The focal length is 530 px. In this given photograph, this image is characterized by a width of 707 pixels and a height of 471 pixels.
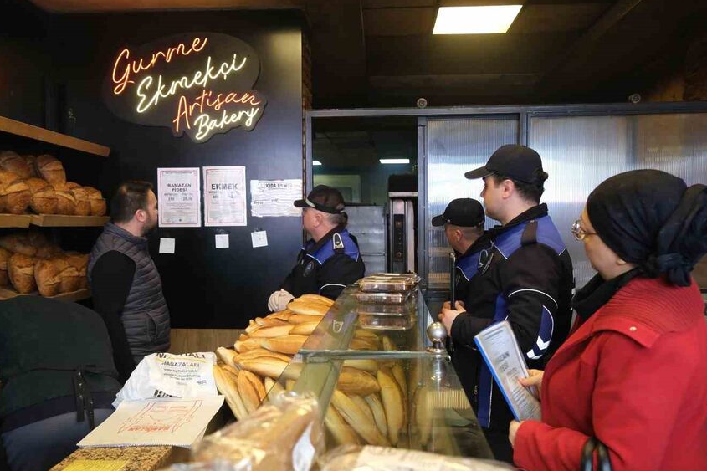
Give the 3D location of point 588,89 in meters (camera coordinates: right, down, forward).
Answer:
(2.75, -1.71, 6.28)

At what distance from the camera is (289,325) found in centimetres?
194

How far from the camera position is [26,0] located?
374 centimetres

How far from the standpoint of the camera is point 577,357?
1273 millimetres

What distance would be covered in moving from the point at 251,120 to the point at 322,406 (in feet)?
10.9

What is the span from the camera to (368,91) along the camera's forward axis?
6864 millimetres

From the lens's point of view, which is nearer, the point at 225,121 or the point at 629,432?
the point at 629,432

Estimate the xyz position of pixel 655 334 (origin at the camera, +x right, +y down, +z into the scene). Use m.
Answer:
(0.62, 0.20, 1.08)

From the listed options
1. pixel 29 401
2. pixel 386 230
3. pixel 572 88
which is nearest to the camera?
pixel 29 401

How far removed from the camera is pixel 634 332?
1091mm

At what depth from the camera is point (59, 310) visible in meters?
2.10

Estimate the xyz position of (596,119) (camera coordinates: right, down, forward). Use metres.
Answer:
(1.79, -0.85, 3.93)

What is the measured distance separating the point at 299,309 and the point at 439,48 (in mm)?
4175

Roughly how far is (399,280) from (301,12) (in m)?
2.54

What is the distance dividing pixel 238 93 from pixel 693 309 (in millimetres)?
3425

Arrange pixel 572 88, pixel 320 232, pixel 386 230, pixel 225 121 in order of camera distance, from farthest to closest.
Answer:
1. pixel 572 88
2. pixel 386 230
3. pixel 225 121
4. pixel 320 232

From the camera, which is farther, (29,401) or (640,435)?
(29,401)

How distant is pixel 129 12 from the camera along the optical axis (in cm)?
399

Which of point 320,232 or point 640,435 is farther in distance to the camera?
point 320,232

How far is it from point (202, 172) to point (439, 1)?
7.53 feet

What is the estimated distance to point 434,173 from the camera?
4034 millimetres

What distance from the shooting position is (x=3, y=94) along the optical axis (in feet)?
11.5

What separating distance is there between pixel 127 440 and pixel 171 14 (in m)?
3.48
